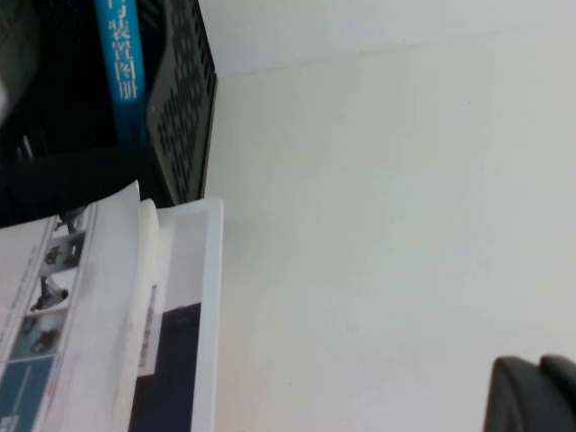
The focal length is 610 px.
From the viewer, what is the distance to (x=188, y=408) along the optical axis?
0.253 metres

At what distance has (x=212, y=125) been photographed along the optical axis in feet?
1.711

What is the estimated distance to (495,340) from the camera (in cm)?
31.0

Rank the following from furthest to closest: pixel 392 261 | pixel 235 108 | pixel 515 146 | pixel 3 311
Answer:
1. pixel 235 108
2. pixel 515 146
3. pixel 392 261
4. pixel 3 311

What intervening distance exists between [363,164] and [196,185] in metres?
0.120

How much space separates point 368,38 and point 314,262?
0.279m

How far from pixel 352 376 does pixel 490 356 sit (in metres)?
0.069

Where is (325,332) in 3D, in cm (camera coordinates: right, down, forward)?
(2.0, 6.3, 33.1)

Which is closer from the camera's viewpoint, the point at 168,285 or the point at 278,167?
the point at 168,285

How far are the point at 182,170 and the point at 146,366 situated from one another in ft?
0.521

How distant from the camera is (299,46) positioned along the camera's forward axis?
1.879ft

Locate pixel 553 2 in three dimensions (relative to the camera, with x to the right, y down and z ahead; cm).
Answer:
(23.3, -18.8, 55.4)

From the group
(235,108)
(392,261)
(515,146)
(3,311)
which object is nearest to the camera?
(3,311)

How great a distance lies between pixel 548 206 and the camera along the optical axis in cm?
38.0

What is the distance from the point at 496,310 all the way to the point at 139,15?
11.35 inches

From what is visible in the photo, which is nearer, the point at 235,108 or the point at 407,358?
the point at 407,358

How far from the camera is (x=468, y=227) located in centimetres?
37.7

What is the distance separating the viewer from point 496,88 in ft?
1.617

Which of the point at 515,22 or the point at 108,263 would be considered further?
the point at 515,22

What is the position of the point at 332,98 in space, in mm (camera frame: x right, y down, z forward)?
(38, -99, 524)

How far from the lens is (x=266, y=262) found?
0.381 meters

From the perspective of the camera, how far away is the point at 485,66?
52.2 centimetres

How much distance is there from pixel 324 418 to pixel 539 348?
0.366 ft
